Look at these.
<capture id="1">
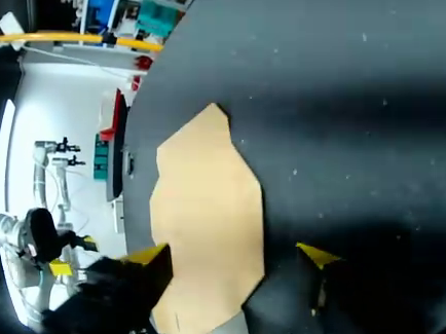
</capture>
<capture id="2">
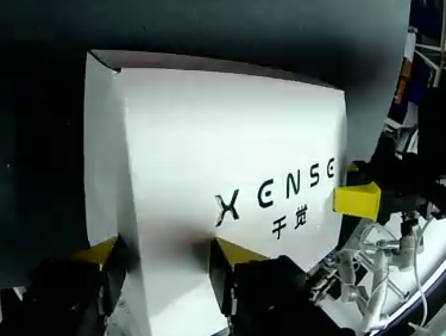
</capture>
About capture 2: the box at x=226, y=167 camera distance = 107 mm
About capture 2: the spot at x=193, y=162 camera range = 95 mm
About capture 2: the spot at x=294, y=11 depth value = 178 mm
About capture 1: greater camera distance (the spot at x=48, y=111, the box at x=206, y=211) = the spot at x=48, y=111
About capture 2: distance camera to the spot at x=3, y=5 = 63 mm
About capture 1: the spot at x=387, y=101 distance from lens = 74 mm
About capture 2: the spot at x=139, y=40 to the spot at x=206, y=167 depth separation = 20 mm
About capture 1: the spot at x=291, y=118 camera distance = 125 mm
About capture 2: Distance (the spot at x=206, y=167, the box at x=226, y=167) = 11 mm
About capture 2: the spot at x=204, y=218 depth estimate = 103 mm
